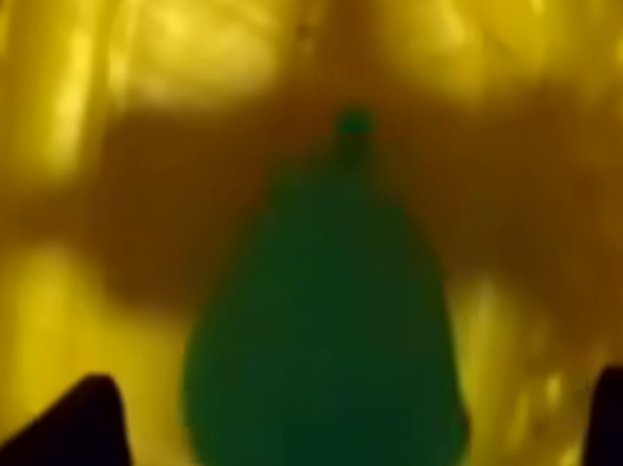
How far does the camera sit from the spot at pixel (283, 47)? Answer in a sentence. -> From the lens, the spot at pixel (283, 47) is about 20.1 centimetres away.
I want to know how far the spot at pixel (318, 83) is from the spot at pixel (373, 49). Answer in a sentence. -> The spot at pixel (373, 49) lies at a distance from the spot at pixel (318, 83) of about 1.5 centimetres.
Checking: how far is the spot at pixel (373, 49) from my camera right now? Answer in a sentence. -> The scene depth at the spot at pixel (373, 49) is 20.3 centimetres.
